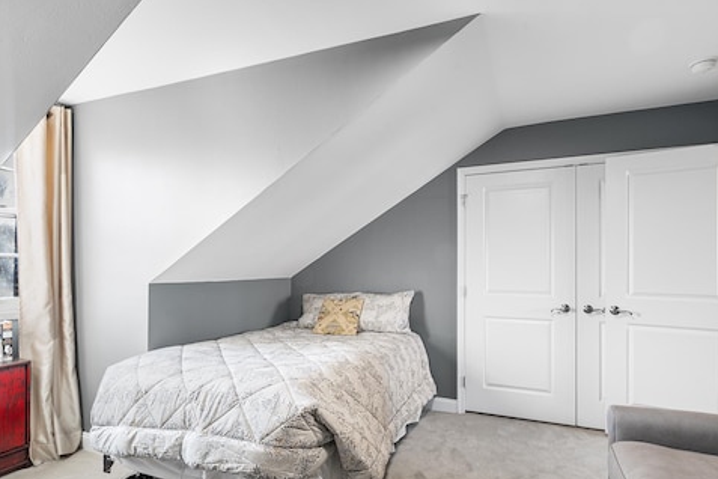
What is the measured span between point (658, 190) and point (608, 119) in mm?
692

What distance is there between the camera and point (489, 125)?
3.15 metres

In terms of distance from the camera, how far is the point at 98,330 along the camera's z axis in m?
2.78

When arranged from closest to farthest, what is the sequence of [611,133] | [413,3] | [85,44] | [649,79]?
[85,44], [413,3], [649,79], [611,133]

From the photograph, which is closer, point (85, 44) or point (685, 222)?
point (85, 44)

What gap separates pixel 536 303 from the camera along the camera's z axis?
124 inches

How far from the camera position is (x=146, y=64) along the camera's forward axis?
2323 millimetres

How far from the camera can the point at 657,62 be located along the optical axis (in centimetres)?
226

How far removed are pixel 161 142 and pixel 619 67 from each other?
2726mm

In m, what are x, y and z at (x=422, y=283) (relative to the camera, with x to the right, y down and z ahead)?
(0.55, 0.38, 3.54)

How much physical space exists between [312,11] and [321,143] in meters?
0.61

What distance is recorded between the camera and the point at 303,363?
7.27 feet

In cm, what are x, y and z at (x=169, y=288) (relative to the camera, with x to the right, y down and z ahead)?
(-122, 32, 278)

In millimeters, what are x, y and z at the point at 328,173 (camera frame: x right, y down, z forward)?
(-173, -390, 2553)

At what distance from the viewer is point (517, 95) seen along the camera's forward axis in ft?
8.98

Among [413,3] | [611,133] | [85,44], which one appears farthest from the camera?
[611,133]

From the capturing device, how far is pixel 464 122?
2.87 m

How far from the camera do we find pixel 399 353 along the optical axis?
2887 mm

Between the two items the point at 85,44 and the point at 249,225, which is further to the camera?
the point at 249,225

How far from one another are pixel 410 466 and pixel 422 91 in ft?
7.04

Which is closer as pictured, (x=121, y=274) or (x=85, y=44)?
(x=85, y=44)

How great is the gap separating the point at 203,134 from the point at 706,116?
3290mm

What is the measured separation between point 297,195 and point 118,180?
1186mm
